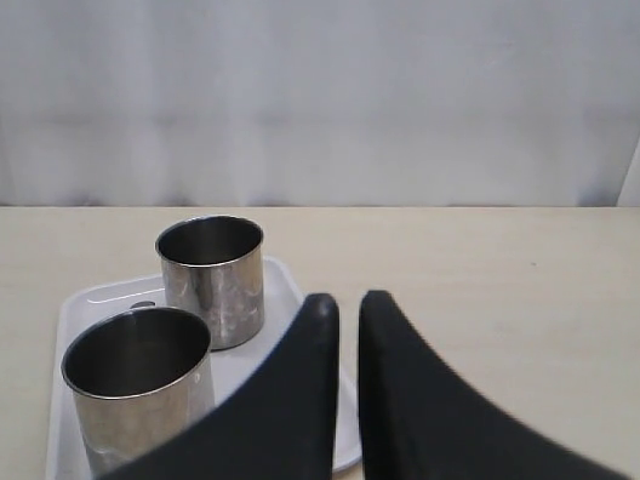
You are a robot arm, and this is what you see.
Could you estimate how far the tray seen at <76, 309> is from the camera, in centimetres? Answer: Roughly 52.1 centimetres
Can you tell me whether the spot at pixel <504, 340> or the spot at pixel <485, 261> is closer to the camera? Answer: The spot at pixel <504, 340>
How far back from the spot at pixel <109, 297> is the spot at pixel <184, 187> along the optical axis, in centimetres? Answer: Roughly 16.9 centimetres
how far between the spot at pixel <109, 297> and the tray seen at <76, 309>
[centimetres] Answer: Roughly 3.0 centimetres
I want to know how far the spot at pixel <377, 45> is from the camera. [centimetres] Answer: Roughly 61.9 centimetres
